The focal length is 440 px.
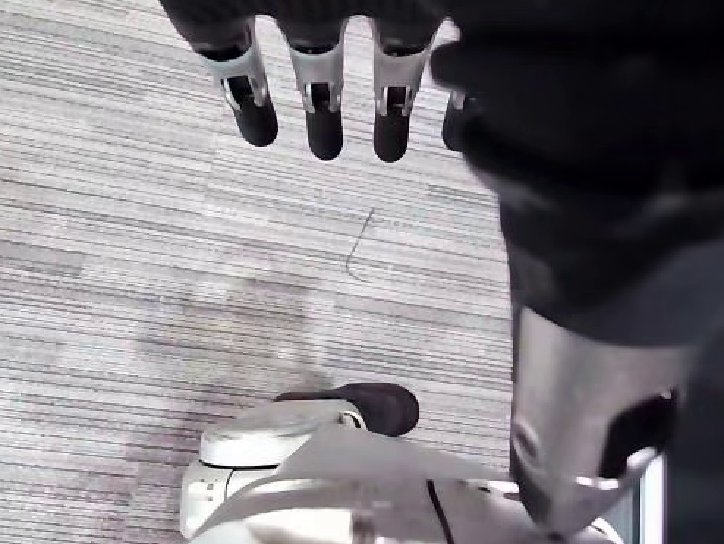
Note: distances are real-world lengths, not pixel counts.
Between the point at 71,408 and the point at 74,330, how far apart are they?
88 mm

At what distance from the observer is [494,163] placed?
66 millimetres

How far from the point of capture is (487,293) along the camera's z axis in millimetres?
608

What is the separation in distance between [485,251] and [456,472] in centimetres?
50.4

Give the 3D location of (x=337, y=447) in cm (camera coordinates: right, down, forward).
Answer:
(-0.9, 6.9, 17.9)

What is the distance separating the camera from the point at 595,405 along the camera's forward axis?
80 millimetres

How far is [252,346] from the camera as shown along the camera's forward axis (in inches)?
22.06

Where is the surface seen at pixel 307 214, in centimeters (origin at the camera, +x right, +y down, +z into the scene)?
(-7.4, -7.8, 60.0)

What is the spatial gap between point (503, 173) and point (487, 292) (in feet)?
1.856

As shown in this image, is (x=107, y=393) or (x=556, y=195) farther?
(x=107, y=393)

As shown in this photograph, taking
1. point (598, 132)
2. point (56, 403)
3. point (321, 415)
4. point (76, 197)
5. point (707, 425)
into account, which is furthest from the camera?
point (76, 197)

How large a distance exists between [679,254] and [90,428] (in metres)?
0.607

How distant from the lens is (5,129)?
56.3 centimetres

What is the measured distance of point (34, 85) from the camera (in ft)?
1.893

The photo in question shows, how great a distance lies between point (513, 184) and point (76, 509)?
2.020 ft

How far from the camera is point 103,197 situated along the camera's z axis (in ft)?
1.858

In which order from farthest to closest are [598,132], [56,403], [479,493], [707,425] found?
1. [56,403]
2. [707,425]
3. [479,493]
4. [598,132]

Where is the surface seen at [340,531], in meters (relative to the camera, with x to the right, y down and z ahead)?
(-0.004, 0.054, 0.095)

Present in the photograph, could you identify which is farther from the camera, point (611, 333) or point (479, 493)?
point (479, 493)

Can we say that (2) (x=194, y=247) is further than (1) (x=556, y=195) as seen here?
Yes

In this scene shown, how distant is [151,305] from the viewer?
55.3 centimetres

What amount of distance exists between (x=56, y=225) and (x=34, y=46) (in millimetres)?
248

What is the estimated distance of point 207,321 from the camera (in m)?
0.559
